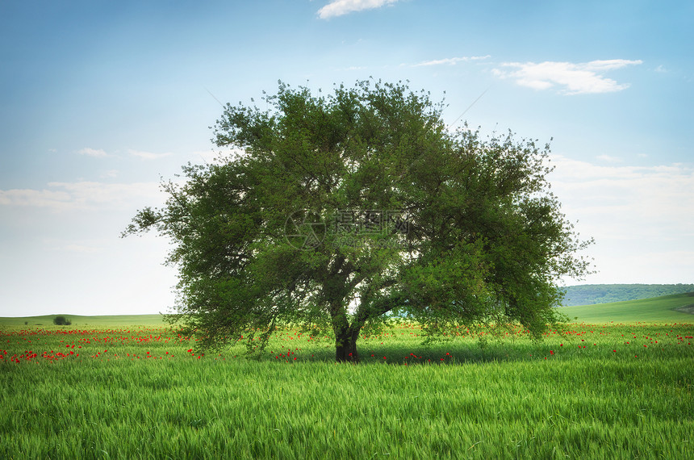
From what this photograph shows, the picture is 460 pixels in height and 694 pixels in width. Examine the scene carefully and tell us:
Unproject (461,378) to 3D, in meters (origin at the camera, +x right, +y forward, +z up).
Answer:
(2.98, 9.89, -3.86)

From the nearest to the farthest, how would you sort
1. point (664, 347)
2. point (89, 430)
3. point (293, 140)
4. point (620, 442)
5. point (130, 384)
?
point (620, 442) → point (89, 430) → point (130, 384) → point (293, 140) → point (664, 347)

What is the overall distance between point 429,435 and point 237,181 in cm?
1282

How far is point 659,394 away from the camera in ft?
26.1

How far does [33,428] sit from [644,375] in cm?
1354

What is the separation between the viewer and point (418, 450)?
4.94 metres

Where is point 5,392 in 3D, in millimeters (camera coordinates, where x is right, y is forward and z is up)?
(-8200, 9094, -3901)

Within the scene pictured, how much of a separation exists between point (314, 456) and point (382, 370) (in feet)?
21.3

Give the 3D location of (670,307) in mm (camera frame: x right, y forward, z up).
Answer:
(51189, 60031, -12206)

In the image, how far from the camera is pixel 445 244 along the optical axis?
14148 mm

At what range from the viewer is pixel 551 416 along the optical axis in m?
6.26

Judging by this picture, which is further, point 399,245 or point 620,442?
point 399,245

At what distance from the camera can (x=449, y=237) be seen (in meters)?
14.2

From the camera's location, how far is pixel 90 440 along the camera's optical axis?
19.4 feet

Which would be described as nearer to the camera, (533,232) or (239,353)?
(533,232)

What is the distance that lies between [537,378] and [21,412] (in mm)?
11801

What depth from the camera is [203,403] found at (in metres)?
7.59

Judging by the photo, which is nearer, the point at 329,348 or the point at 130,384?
the point at 130,384

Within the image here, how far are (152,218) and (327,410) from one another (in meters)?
13.8

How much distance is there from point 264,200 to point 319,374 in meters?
6.25

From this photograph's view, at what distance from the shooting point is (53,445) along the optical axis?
5660mm

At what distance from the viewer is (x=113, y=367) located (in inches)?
492

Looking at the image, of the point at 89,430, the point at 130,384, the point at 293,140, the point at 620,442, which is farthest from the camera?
the point at 293,140
